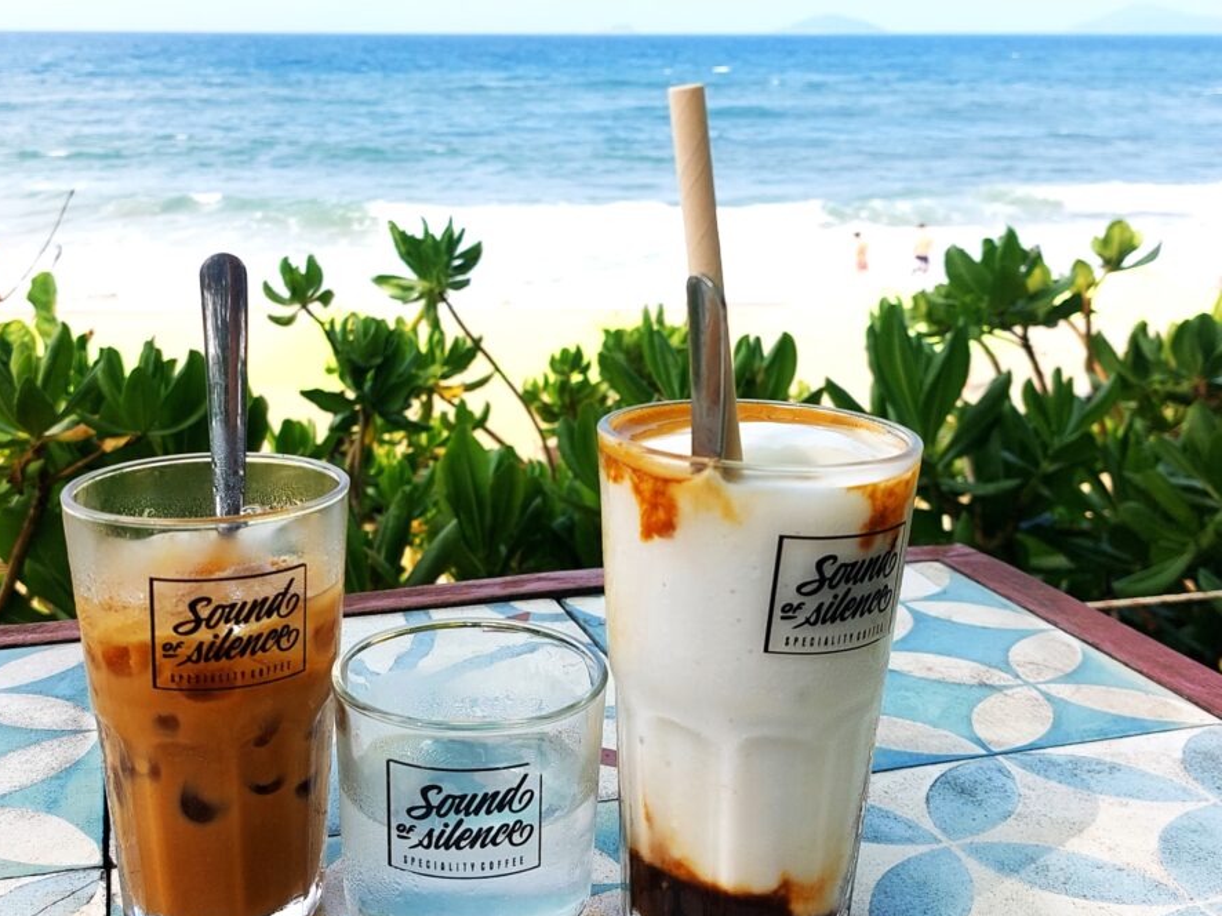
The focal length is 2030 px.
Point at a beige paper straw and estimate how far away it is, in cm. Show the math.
Position in the image: (705, 265)
Endpoints: (688, 87), (723, 458)
Size in the image = sqrt((723 - 688)^2 + (458 - 87)^2) = 373 px
Actual size ≈ 9.3 cm
Depth = focal length * actual size / size in the image = 2030 * 9.3 / 373 = 50.6 cm
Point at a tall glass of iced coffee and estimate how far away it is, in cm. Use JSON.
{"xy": [748, 676], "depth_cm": 52.8}
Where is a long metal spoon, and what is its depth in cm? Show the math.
Position in the image: (226, 378)
Endpoints: (221, 254), (226, 518)
Size in the image = sqrt((226 - 221)^2 + (518 - 254)^2) = 264 px
Actual size ≈ 7.1 cm
Depth = focal length * actual size / size in the image = 2030 * 7.1 / 264 = 54.6 cm
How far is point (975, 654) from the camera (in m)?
0.788
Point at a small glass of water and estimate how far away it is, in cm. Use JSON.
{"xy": [469, 795], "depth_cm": 53.6}
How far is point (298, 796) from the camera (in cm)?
58.1
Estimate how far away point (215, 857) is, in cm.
56.8
